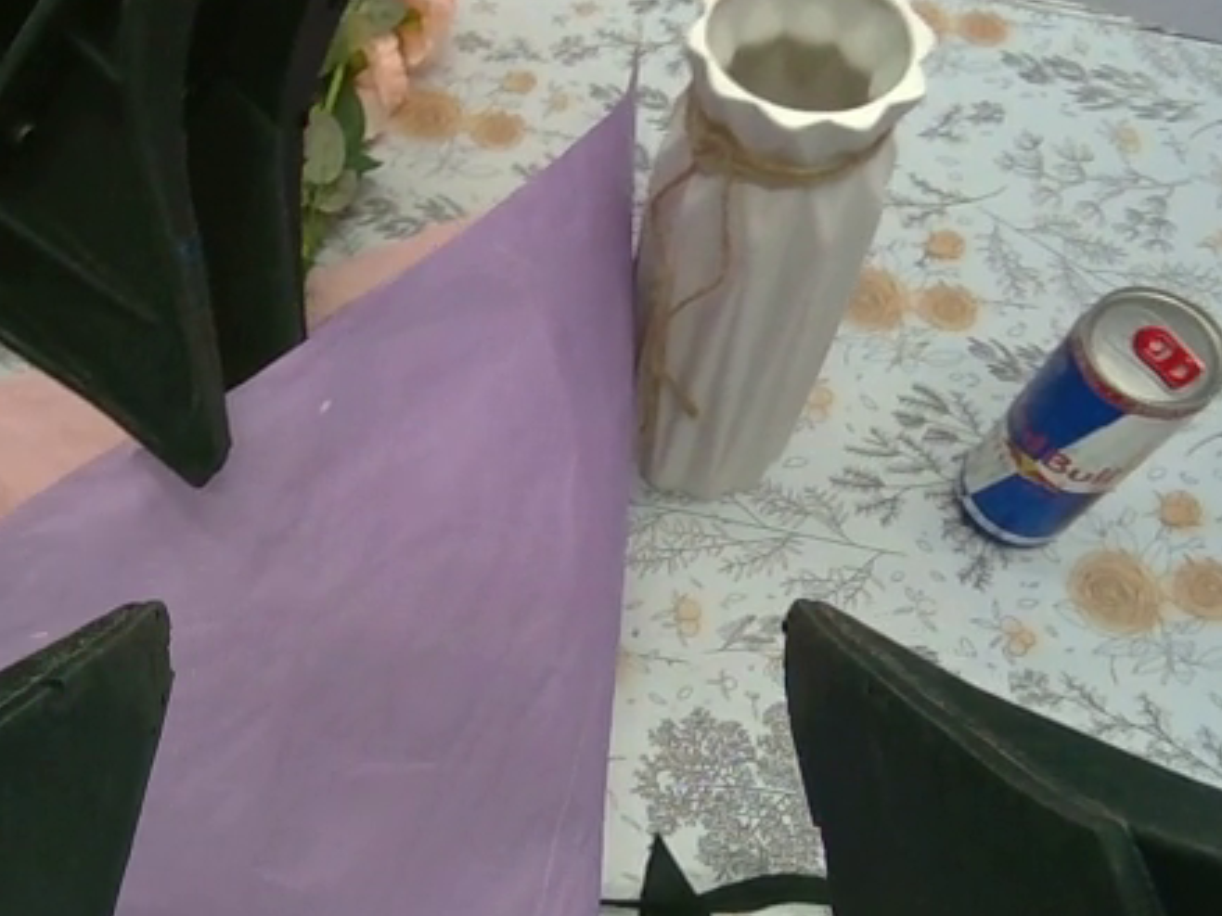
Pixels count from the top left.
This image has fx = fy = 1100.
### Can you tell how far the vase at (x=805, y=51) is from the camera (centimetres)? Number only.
34.4

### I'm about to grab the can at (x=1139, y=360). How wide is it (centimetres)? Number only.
5.1

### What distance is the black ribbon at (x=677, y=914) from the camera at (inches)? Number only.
17.1

